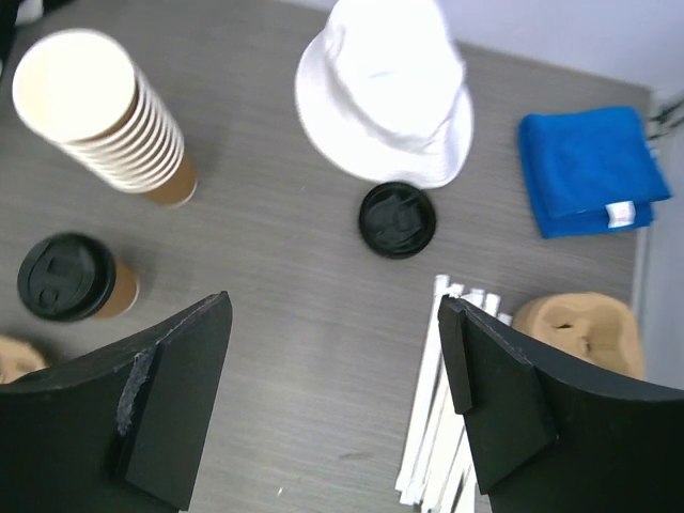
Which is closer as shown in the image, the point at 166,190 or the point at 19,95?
the point at 19,95

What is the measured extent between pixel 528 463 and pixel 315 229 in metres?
0.438

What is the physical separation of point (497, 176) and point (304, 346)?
0.321 m

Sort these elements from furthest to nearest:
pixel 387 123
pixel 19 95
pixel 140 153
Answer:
pixel 387 123 → pixel 140 153 → pixel 19 95

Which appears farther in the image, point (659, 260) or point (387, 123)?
point (659, 260)

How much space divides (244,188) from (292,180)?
0.198 ft

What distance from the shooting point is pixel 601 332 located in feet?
1.400

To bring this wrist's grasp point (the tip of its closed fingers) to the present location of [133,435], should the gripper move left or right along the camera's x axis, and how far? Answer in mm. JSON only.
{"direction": "left", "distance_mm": 39}

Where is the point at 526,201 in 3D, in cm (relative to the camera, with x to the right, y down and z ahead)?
(23.0, -6.9, 52.6)

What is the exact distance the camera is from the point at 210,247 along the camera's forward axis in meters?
0.500

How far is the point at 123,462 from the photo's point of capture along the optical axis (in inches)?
3.12

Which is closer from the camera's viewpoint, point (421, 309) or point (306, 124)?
point (421, 309)

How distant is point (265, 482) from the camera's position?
444 millimetres

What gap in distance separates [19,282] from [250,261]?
0.222 meters

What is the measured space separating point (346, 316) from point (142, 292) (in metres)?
0.240

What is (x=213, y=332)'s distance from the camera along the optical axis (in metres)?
0.130

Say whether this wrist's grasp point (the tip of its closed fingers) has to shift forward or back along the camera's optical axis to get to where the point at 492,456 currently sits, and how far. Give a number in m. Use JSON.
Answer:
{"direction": "back", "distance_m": 0.045}

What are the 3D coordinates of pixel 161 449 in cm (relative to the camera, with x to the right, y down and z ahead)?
(-4.2, 4.4, 9.5)

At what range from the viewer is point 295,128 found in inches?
21.21

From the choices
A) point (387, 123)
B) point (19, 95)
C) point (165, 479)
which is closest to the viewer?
point (165, 479)

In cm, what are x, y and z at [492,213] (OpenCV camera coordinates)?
(18.5, -5.4, 52.1)

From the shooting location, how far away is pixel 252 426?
1.498 ft

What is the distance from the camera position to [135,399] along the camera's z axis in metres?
0.083

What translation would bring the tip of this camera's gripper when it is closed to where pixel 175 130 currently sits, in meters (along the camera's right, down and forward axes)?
(-0.163, -0.142, 0.262)

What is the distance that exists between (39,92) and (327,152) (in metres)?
0.301

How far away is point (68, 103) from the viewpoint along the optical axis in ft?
1.007

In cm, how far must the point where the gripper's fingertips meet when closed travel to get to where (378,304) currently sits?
34.7
